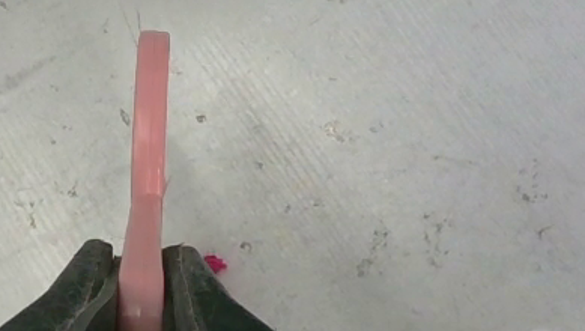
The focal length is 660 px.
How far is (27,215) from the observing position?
363mm

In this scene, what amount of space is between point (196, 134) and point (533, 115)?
183mm

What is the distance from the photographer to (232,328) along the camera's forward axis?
9.1cm

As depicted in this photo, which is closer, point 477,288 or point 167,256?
point 167,256

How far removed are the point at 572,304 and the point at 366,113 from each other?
14.4 cm

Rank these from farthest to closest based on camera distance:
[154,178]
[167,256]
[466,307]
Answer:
[466,307]
[154,178]
[167,256]

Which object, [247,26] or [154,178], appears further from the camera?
[247,26]

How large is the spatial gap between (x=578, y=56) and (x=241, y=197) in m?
0.20

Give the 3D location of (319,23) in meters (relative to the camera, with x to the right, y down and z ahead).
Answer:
(0.013, -0.082, 0.391)

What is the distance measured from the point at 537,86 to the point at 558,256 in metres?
0.09

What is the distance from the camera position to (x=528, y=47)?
394 millimetres

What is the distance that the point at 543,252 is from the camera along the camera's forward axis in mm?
375

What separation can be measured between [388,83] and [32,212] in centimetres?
21.8

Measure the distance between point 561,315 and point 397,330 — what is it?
0.270 feet

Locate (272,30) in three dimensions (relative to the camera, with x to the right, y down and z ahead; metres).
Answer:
(-0.013, -0.079, 0.389)

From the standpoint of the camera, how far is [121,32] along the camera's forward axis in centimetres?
38.5

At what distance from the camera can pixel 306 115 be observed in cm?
38.2

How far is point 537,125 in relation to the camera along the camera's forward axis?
38.7cm

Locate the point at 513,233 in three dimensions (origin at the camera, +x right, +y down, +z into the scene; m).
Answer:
(0.113, 0.036, 0.376)

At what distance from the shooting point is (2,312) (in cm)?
35.2

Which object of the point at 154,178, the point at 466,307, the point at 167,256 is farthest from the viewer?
the point at 466,307

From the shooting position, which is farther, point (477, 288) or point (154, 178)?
point (477, 288)

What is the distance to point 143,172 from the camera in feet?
0.58
